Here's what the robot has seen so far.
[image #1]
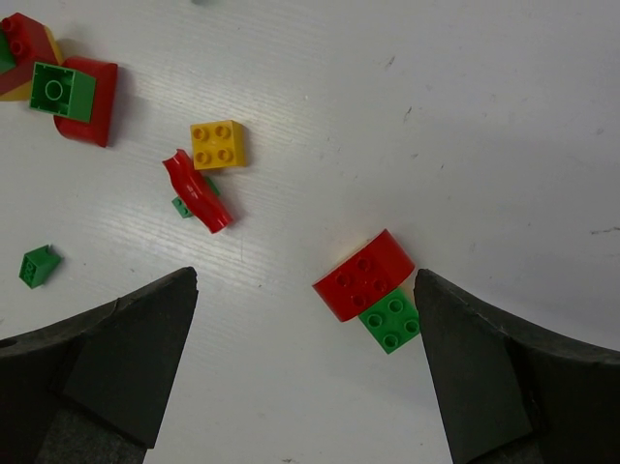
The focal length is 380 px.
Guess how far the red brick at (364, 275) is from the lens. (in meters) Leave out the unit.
0.236

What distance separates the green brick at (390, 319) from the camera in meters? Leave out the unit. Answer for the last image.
0.236

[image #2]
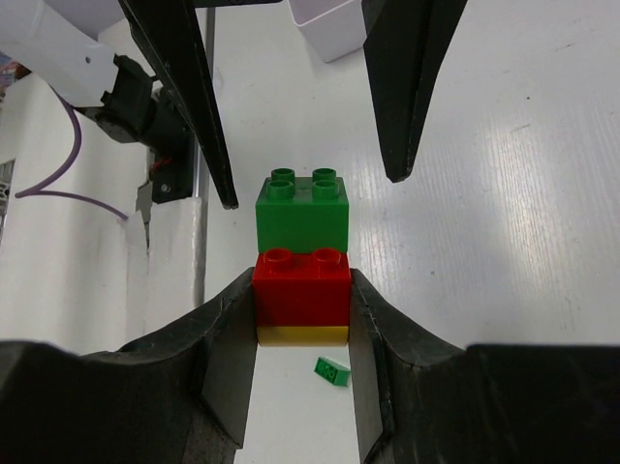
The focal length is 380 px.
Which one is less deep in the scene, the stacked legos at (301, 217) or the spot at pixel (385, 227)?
stacked legos at (301, 217)

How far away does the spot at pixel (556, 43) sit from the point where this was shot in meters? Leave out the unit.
0.360

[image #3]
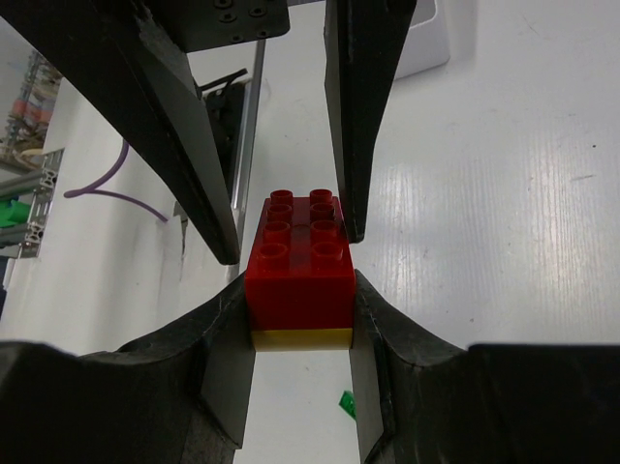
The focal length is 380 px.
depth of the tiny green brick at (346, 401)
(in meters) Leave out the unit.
0.372

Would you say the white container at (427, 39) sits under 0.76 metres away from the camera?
yes

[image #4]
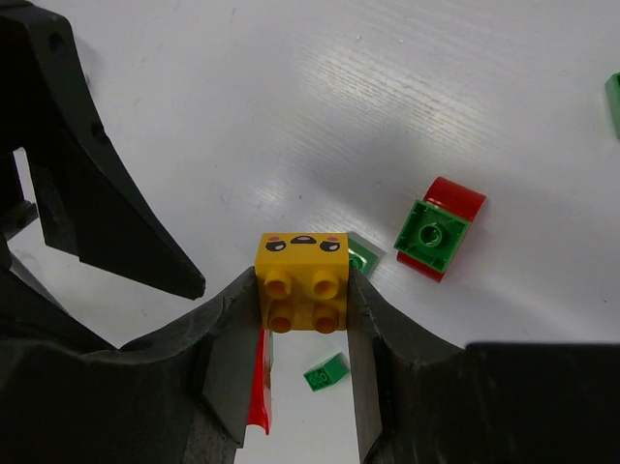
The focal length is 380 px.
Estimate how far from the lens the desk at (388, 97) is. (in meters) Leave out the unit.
0.259

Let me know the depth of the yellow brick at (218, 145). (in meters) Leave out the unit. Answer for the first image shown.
0.261

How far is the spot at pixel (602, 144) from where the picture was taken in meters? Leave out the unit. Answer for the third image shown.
0.333

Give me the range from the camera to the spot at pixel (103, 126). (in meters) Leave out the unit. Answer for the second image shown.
0.462

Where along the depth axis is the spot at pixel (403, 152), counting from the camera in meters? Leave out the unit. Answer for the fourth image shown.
0.258

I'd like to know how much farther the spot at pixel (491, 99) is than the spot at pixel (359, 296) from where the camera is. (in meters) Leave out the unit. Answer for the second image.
0.264

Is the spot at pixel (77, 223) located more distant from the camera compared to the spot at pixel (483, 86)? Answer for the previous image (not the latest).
yes

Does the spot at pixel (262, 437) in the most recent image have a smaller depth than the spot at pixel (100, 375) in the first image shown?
no

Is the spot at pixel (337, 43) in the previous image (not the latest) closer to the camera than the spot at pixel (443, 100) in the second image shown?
yes

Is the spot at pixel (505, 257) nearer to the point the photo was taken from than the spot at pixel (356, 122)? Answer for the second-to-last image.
no

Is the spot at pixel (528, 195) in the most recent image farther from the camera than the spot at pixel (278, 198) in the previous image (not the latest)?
yes

